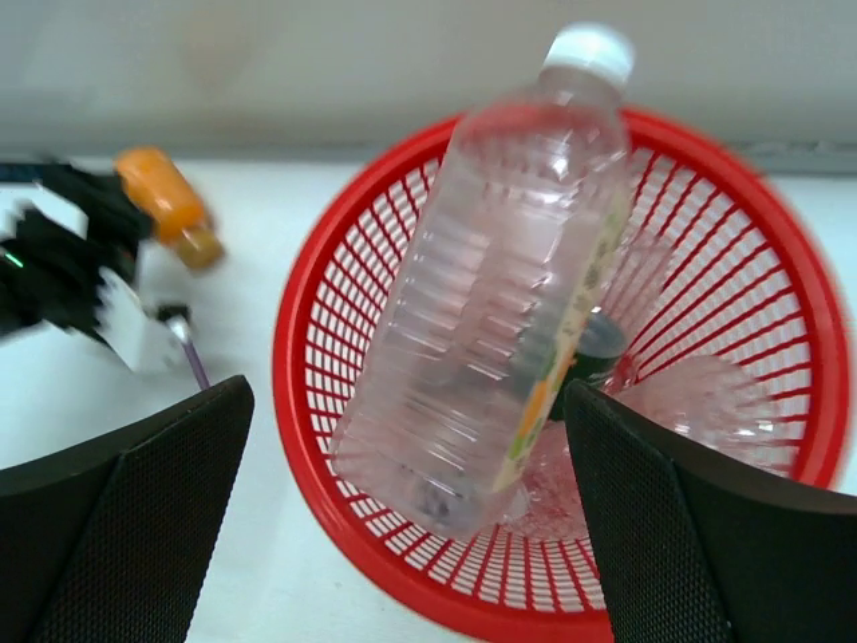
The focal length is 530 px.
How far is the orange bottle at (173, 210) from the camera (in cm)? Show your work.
Real span: about 12.9 cm
Edge pixels: (131, 150), (211, 264)
Apparent span = sqrt((211 - 131)^2 + (264 - 150)^2) = 139 px
Depth = focal length * real span / apparent span = 530 * 12.9 / 139 = 49.2 cm
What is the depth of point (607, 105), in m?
0.226
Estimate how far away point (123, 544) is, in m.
0.090
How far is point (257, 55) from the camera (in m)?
0.441
